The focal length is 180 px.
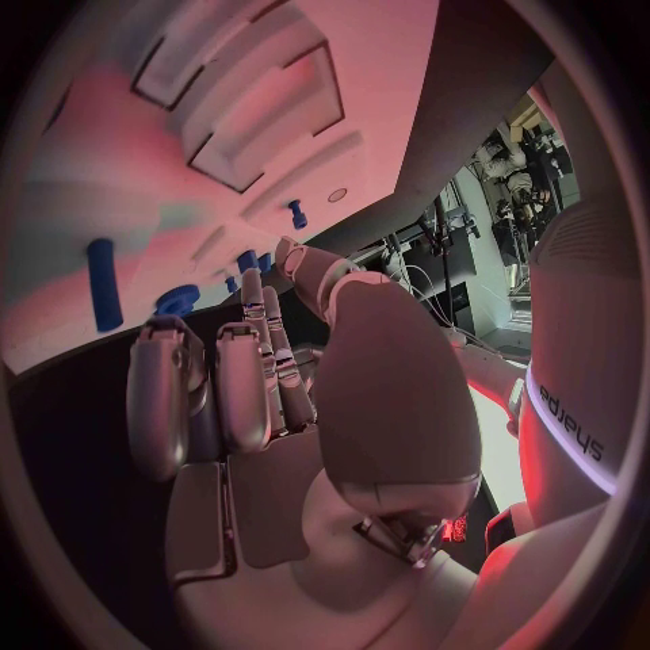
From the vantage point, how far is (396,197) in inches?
10.76

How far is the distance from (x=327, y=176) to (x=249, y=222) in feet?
0.24

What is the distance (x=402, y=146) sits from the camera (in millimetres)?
130

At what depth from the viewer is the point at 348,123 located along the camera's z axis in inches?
3.51

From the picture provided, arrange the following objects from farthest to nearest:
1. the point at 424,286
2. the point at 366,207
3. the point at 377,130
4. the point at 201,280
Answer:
1. the point at 424,286
2. the point at 366,207
3. the point at 201,280
4. the point at 377,130

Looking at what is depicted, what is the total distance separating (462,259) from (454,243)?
0.404 feet

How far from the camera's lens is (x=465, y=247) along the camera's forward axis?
1.14 metres

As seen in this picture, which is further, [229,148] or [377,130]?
[377,130]

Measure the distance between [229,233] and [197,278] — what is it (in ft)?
0.27

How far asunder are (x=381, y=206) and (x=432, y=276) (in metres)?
1.32

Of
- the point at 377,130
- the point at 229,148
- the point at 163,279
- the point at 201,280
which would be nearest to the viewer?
the point at 229,148

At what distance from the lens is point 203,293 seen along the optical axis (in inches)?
9.74

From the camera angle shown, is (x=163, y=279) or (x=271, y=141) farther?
(x=163, y=279)

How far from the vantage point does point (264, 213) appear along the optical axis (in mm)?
143

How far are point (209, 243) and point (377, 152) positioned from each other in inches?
6.41

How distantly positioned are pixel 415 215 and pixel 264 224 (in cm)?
50.6

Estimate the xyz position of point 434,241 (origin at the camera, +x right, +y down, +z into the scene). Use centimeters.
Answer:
(52.0, -30.3, 70.6)

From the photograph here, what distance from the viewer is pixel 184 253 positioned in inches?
5.26

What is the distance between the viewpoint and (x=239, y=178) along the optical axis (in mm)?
77

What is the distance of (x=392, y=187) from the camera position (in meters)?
0.21

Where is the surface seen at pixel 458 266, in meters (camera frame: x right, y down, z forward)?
(1.111, -0.377, 1.191)

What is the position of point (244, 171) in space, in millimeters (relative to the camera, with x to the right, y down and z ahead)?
(-38, -61, 75)

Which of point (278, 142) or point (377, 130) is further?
point (377, 130)
